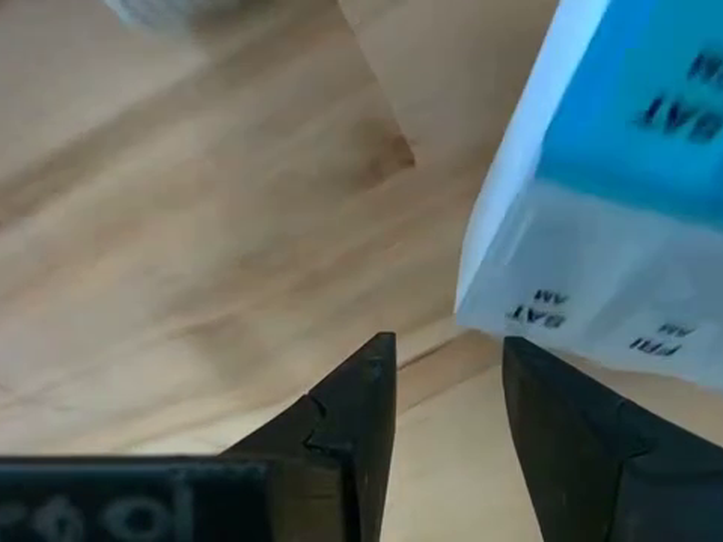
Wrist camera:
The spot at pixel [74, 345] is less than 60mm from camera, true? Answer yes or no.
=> no
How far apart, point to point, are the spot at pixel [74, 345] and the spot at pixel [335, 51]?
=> around 101mm
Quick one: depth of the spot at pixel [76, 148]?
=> around 126mm
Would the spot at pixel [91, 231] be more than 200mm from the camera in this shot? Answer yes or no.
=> no
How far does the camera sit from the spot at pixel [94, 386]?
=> around 138mm
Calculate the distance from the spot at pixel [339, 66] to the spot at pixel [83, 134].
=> around 65mm
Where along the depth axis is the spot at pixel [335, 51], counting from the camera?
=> around 117mm
